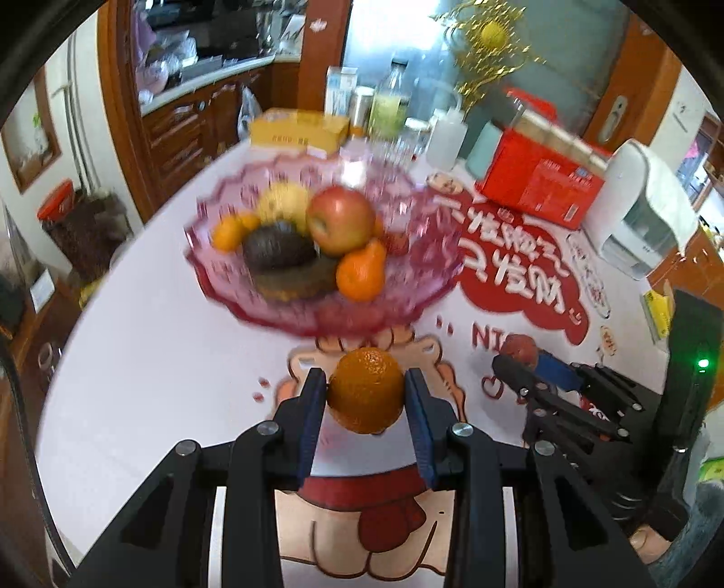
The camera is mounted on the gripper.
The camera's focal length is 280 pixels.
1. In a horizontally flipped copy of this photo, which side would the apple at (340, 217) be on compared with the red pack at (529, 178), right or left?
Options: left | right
right
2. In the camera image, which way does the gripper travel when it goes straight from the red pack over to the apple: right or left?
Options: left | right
left
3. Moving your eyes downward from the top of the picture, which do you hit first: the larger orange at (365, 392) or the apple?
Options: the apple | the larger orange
the apple
